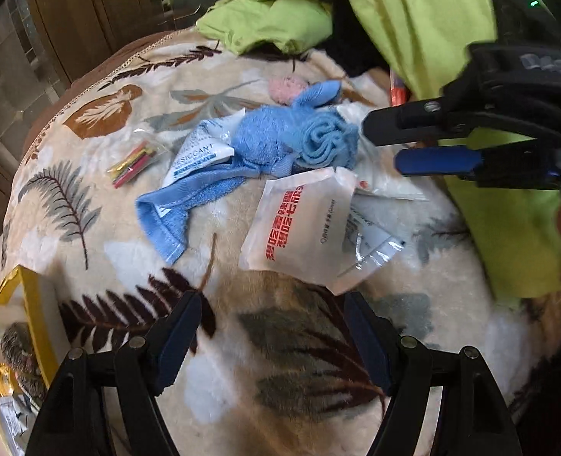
> Tell me if the desiccant packet @ (198, 156) is nearer to the camera than 20 cm. (Y/N)
Y
> From this vantage point, how far off is the leaf-patterned blanket @ (275, 355) (cm)?
Approx. 14 cm
> distance from the leaf-patterned blanket @ (275, 355) to the desiccant packet @ (198, 156) (cm)?
Approx. 15 cm
> Which lies at the greater depth: the point at (439, 116) or the point at (366, 246)?
The point at (366, 246)
> Which lies at the greater depth: the blue towel @ (252, 152) or the point at (263, 60)?
The point at (263, 60)
> Find the depth of the point at (133, 392). Answer in cm.
Approx. 5 cm
> How far away from the viewer does the point at (225, 300) sit (cm)?
Approx. 15 cm
> Could you estimate how far the point at (421, 280) is from the camera (cm)?
Approx. 16 cm
